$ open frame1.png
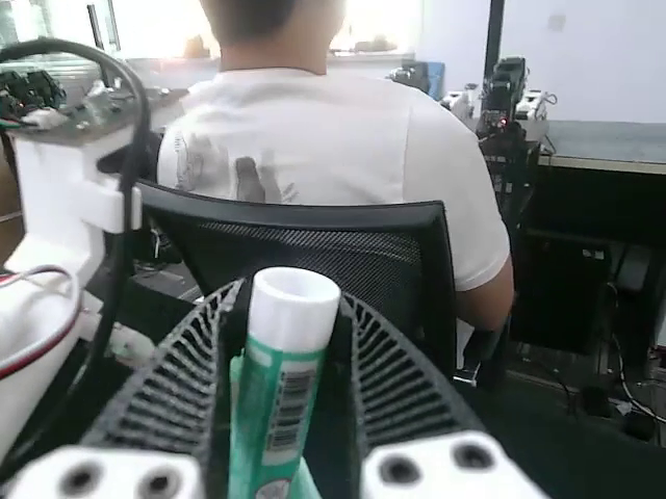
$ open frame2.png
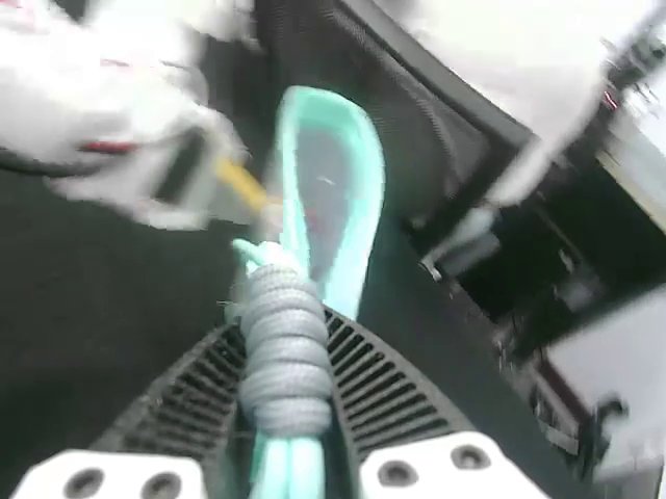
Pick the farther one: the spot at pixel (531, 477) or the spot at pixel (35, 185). spot at pixel (531, 477)
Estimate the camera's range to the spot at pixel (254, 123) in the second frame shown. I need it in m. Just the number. 0.54
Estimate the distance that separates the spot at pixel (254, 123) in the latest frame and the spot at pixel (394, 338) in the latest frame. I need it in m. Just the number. 0.29
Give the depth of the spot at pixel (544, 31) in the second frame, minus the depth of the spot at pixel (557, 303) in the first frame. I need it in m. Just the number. -0.94
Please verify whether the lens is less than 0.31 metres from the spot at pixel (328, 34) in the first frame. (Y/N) N.
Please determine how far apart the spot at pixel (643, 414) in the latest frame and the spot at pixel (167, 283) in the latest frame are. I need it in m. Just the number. 1.65
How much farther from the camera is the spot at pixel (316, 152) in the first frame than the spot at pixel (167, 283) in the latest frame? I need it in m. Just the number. 0.12
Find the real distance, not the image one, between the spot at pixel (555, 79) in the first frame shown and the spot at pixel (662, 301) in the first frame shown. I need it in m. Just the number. 0.79
